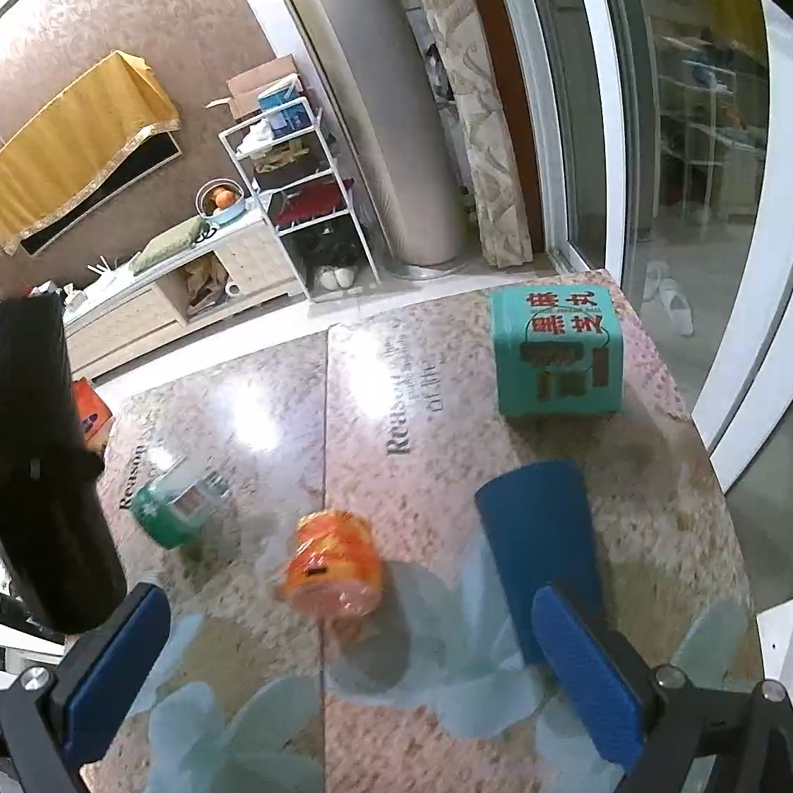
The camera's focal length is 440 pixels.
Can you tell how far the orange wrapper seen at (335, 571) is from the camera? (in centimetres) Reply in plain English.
The orange wrapper seen at (335, 571) has a depth from the camera of 25.6 centimetres.
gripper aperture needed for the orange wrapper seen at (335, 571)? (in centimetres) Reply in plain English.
The orange wrapper seen at (335, 571) measures 5.9 centimetres across.
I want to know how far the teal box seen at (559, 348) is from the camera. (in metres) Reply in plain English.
The teal box seen at (559, 348) has a depth from the camera of 0.249 metres.
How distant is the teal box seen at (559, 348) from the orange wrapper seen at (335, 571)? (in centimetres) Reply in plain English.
The real-world distance between the orange wrapper seen at (335, 571) and the teal box seen at (559, 348) is approximately 19.9 centimetres.
